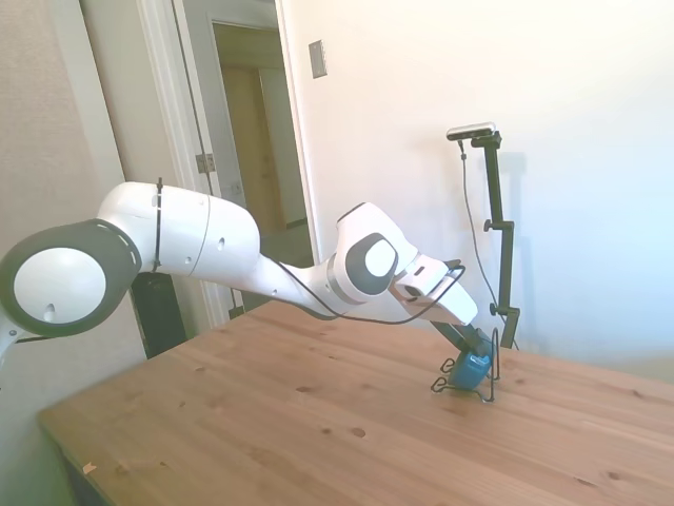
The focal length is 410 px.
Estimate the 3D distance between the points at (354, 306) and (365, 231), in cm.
12.2
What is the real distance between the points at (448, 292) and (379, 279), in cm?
11.7
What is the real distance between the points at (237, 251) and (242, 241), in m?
0.013
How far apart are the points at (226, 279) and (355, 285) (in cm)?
18.7
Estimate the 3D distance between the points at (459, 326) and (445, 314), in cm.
3.9
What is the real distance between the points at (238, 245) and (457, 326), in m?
0.402
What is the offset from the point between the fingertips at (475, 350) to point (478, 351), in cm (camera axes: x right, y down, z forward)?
-0.9, -0.8, -4.3
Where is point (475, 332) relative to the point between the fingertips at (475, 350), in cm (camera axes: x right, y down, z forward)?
-1.6, -4.2, -4.8
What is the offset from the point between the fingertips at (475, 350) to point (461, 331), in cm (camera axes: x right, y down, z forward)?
-4.2, -4.5, -5.5
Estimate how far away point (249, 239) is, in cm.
51.5
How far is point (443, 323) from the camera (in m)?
0.778
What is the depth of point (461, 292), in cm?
64.9
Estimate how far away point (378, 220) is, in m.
0.684
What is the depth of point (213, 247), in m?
0.487
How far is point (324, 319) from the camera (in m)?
0.711
